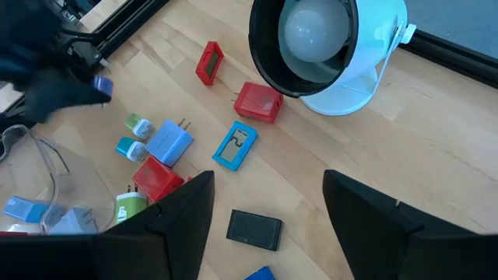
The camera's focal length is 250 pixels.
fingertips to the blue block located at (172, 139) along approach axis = 24.5cm
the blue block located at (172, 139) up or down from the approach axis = Down
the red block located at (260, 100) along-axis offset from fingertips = 24.8cm
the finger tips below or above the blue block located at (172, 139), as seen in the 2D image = Below
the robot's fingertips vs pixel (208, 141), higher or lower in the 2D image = Lower
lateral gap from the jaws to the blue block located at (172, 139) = Left by 12.0cm
